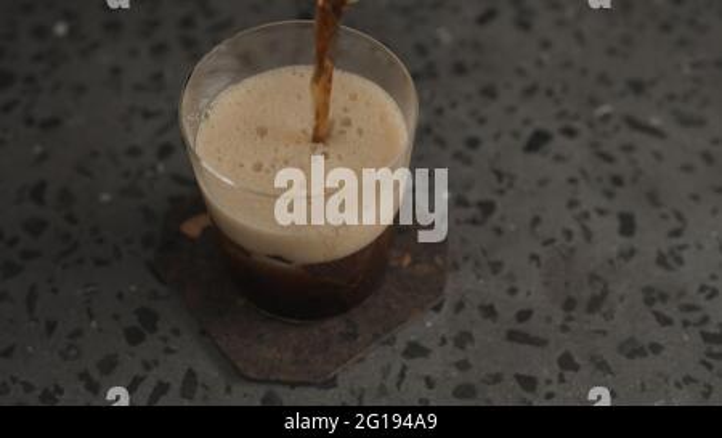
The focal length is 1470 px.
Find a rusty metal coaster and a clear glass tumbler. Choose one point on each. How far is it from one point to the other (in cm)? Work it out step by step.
Rusty metal coaster: pixel (279, 336), depth: about 54.2 cm
Clear glass tumbler: pixel (257, 207), depth: about 50.0 cm
Offset in the image plane: about 4.7 cm
Depth offset = 54.2 - 50.0 = 4.2 cm
Total distance = sqrt(offset in the image plane^2 + depth offset^2) = sqrt(4.7^2 + 4.2^2) = 6.3 cm
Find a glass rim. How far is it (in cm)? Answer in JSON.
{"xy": [262, 29], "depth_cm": 53.3}
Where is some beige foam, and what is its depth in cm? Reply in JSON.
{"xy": [283, 141], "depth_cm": 52.3}
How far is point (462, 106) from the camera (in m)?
0.618
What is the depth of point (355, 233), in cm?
51.2
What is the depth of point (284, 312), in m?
0.543
